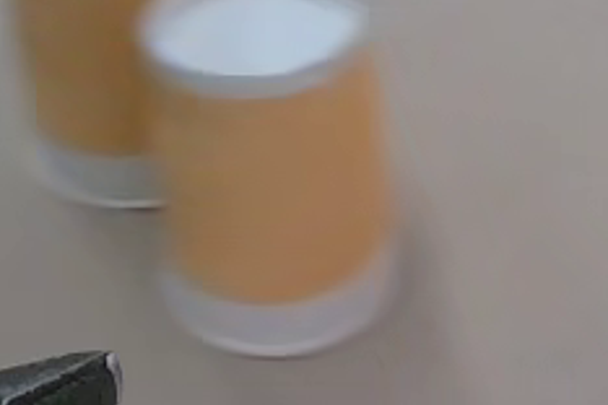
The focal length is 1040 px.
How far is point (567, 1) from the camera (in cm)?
40.3
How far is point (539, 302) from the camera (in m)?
0.300
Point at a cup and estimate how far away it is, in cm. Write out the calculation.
Pixel: (279, 268)
Edges: (162, 166), (382, 148)
Span in the image = sqrt((382 - 162)^2 + (166 - 148)^2) = 221 px
Real span: about 5.8 cm
Distance = focal length * real span / span in the image = 1040 * 5.8 / 221 = 27.3 cm
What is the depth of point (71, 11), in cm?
28.0
